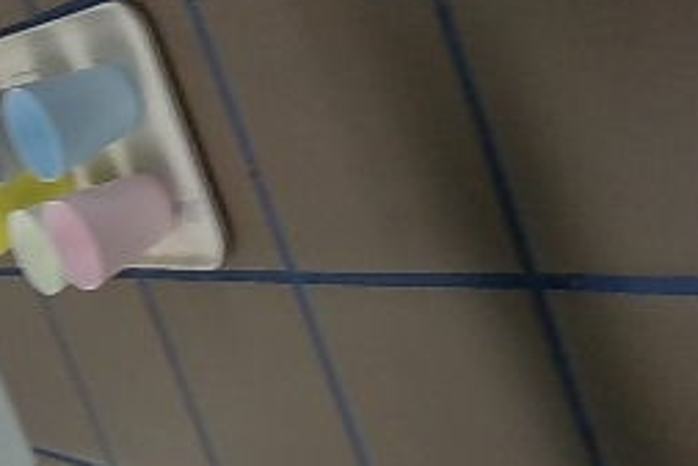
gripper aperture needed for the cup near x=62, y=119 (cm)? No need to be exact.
6 cm.
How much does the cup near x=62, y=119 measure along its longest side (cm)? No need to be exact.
10 cm.
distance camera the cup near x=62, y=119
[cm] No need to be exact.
95 cm.
